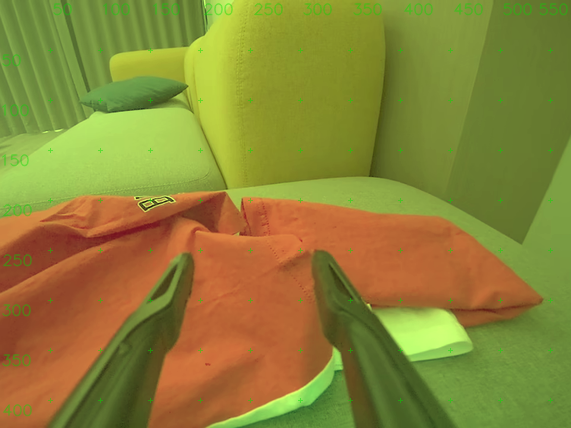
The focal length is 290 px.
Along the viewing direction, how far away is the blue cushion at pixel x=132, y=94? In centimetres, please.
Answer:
The blue cushion at pixel x=132, y=94 sits about 148.6 centimeters away.
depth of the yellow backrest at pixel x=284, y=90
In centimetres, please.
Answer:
53.2 centimeters.
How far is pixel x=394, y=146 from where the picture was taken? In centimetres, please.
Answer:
That's 63.0 centimeters.
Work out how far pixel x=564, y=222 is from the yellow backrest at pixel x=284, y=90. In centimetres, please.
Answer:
57.7 centimeters or so.
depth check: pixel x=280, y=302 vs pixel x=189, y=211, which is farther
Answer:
I'd go with pixel x=189, y=211.
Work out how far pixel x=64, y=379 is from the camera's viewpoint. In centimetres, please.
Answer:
Close to 14.8 centimeters.
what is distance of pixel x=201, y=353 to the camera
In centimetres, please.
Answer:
It's 16.9 centimeters away.
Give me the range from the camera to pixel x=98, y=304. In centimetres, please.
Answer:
Around 18.4 centimeters.
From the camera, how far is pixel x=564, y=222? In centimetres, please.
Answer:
Maybe 59.4 centimeters.
